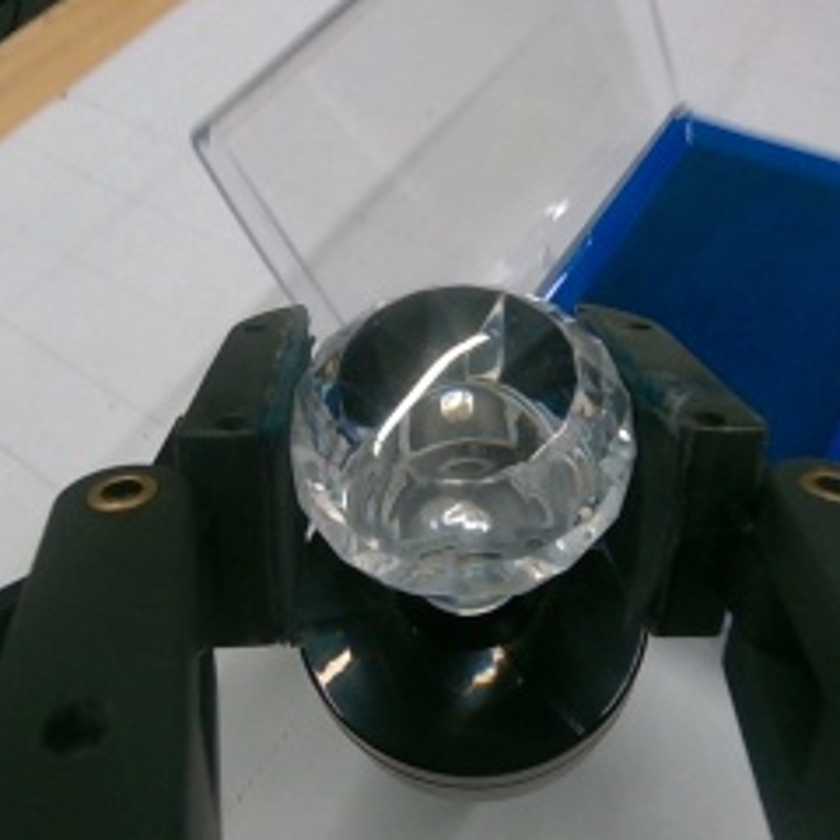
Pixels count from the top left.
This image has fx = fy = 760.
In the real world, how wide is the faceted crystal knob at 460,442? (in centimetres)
4.1
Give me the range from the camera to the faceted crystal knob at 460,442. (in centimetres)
9.0
